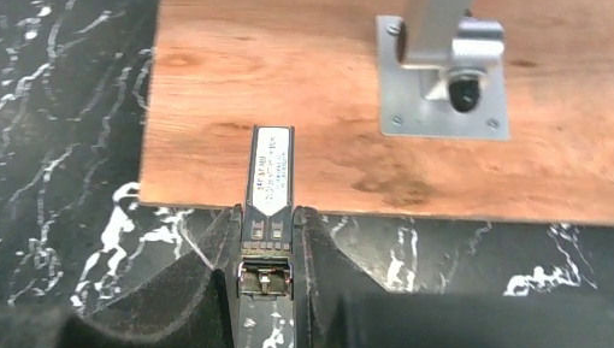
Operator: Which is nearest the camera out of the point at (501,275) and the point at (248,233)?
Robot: the point at (248,233)
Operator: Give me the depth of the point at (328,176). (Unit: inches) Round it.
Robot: 15in
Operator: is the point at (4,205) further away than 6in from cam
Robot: yes
